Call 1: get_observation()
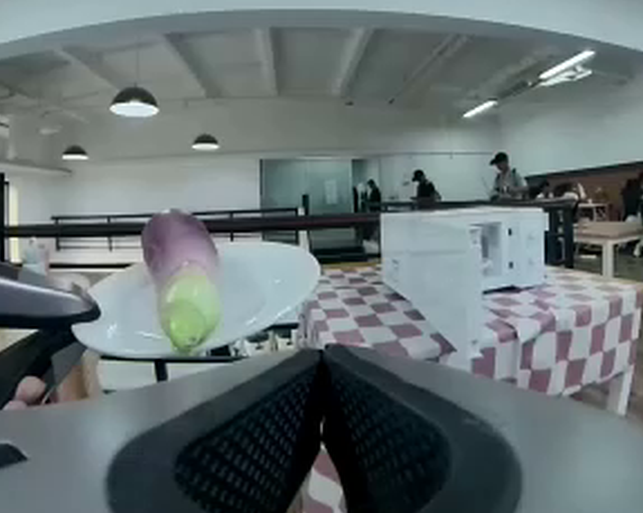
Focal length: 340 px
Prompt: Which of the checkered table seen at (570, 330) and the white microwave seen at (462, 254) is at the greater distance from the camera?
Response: Between the white microwave seen at (462, 254) and the checkered table seen at (570, 330), the one that lies farther from the camera is the checkered table.

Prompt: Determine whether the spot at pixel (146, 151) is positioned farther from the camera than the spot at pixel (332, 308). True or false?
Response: True

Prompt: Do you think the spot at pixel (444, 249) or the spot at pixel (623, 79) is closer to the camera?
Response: Between the spot at pixel (444, 249) and the spot at pixel (623, 79), the lens is nearest to the spot at pixel (444, 249).

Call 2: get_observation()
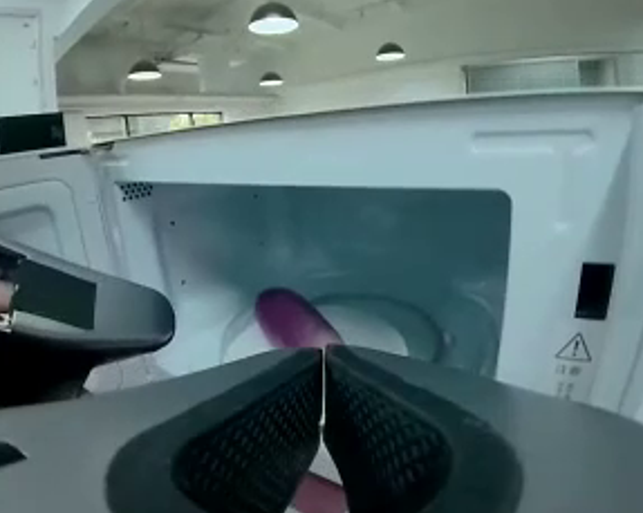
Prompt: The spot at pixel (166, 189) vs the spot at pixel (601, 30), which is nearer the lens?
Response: Of the spot at pixel (166, 189) and the spot at pixel (601, 30), nearest the camera position is the spot at pixel (166, 189).

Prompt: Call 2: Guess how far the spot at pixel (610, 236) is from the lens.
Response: The spot at pixel (610, 236) lies at roughly 96 mm from the camera.

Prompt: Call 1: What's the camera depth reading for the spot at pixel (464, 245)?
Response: The camera sees the spot at pixel (464, 245) at a depth of 597 mm.

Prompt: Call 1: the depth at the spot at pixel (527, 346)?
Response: The spot at pixel (527, 346) has a depth from the camera of 752 mm.

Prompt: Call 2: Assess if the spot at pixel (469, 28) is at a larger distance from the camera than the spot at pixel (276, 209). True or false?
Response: True

